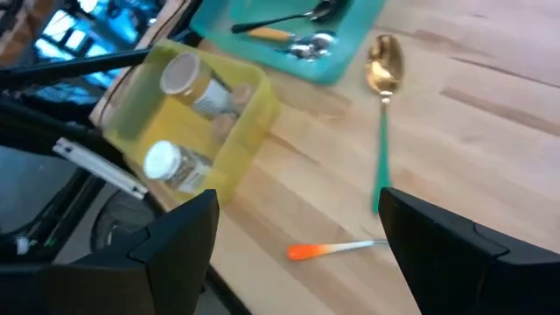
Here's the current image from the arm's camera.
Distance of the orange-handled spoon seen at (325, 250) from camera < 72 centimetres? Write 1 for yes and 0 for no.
1

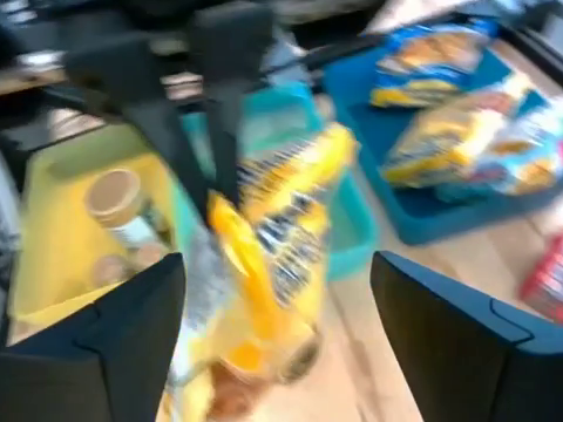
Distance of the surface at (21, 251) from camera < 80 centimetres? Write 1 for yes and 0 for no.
1

